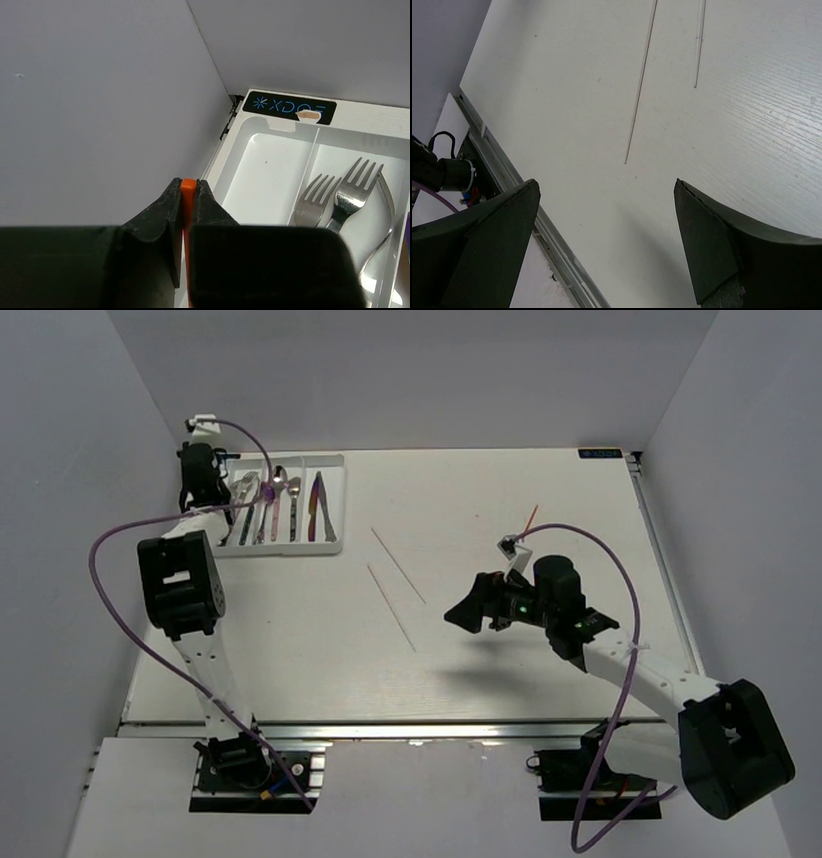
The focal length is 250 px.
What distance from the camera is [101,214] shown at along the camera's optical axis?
23.9 cm

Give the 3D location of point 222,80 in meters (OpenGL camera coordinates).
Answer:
(0.032, 0.109, -0.361)

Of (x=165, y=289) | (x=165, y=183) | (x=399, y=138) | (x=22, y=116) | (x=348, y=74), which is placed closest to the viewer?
(x=165, y=289)

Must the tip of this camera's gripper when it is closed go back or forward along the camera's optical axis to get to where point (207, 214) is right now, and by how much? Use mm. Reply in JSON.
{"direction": "back", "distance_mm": 58}

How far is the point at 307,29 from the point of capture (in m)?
0.233

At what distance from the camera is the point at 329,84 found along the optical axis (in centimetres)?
28.0

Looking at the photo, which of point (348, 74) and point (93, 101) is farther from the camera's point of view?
point (348, 74)

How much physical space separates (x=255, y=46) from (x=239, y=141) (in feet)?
0.353

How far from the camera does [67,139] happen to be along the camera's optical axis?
194mm

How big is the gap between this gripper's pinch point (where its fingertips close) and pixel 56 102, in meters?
0.117

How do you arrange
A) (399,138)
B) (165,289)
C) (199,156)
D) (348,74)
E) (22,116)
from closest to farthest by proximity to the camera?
(165,289) < (22,116) < (399,138) < (348,74) < (199,156)

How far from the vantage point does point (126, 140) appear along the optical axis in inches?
9.61

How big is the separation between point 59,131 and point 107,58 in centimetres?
7.1

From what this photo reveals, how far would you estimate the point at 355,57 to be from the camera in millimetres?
236

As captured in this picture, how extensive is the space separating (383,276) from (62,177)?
271 millimetres

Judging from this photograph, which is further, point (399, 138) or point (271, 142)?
point (271, 142)

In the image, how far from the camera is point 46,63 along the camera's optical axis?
6.63 inches

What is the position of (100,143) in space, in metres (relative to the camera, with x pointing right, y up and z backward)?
(-0.088, 0.011, -0.220)

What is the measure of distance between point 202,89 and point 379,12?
0.193 metres

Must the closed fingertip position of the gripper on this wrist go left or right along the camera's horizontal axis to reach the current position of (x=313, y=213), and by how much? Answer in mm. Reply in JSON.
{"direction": "right", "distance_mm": 109}

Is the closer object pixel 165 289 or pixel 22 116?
pixel 165 289

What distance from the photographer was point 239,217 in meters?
0.273

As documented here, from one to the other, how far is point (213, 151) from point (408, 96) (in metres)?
0.232

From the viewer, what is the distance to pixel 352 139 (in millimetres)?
245

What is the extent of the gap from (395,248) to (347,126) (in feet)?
0.427

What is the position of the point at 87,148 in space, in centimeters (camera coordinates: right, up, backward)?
(-9.4, 0.7, -21.1)

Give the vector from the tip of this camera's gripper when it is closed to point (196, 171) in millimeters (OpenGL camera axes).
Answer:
(1, -5, -205)
